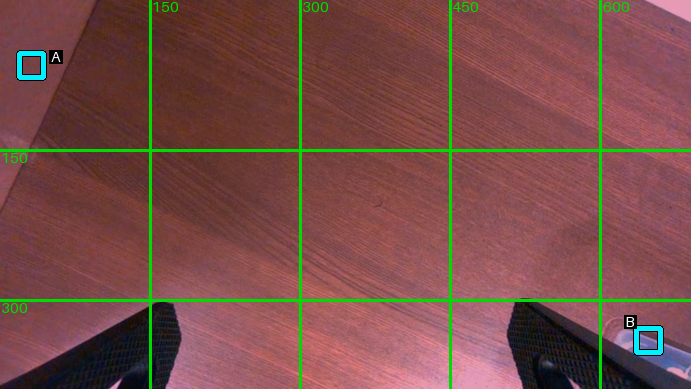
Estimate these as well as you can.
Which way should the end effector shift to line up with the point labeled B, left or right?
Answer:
right
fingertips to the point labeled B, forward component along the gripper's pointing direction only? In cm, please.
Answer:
~19.9cm
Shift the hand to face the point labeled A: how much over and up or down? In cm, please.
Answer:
left 30.9cm, up 3.7cm
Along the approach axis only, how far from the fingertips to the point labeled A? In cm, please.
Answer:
~29.0cm
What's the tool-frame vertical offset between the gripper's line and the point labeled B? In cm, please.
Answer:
down 23.5cm
